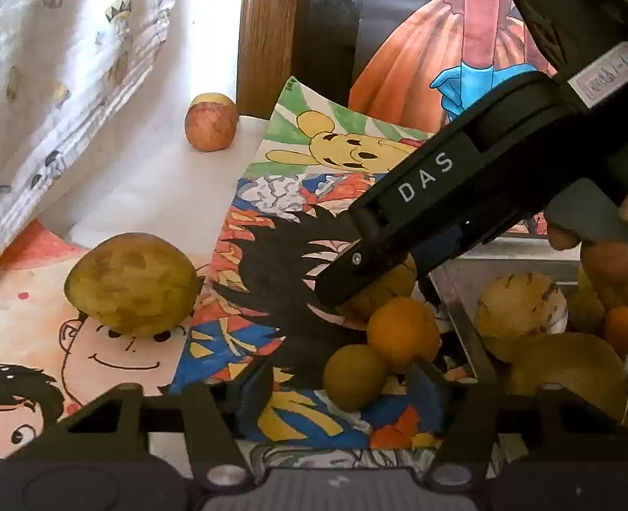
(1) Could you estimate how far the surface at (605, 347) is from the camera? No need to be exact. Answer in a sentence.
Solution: It's roughly 0.13 meters from the lens.
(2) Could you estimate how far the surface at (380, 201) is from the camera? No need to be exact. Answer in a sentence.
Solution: It's roughly 0.13 meters from the lens.
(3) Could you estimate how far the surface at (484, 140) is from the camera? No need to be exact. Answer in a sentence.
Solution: It's roughly 0.11 meters from the lens.
